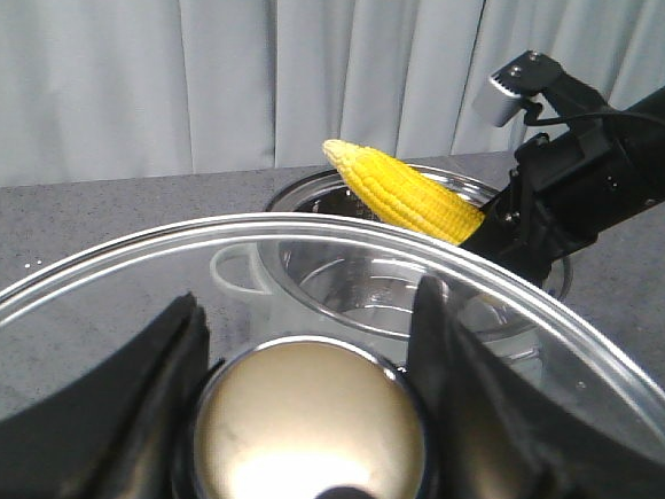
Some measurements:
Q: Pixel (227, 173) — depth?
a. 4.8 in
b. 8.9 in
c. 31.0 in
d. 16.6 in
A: c
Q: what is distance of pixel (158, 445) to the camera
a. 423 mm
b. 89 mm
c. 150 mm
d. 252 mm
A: b
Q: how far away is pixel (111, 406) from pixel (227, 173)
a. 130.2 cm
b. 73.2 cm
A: b
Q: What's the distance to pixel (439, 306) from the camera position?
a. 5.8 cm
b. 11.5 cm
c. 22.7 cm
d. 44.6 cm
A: b
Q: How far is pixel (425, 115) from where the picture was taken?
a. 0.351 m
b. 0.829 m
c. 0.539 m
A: b
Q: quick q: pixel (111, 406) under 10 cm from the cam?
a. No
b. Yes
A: b
